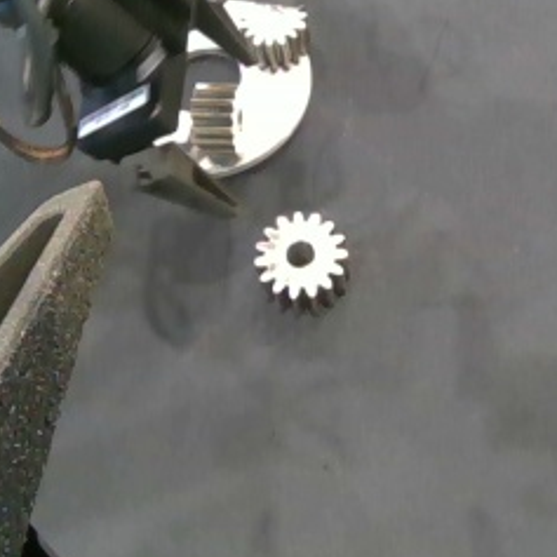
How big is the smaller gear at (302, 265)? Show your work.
True size ≈ 5.3 cm
Opposite edges: (302, 215), (302, 309)
Size in pixels = 309 - 215 = 94 px
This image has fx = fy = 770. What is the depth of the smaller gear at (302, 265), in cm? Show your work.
Distance = focal length · true size / size in pixels = 770 · 5.3 / 94 = 43.4 cm
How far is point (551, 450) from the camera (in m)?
0.393
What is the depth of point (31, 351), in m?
0.093
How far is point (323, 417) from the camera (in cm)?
40.7
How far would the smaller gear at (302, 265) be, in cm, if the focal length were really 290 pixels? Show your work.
Distance = focal length · true size / size in pixels = 290 · 5.3 / 94 = 16.4 cm
